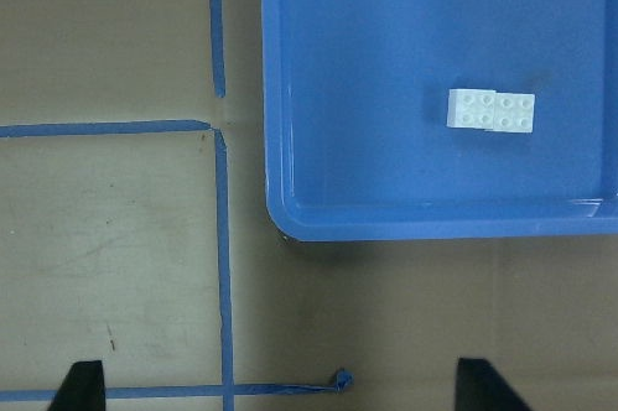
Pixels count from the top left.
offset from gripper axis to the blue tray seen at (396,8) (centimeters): 12.0 right / 14.9 up
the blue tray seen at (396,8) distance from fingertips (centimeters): 40.0
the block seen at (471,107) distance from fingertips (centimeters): 37.9
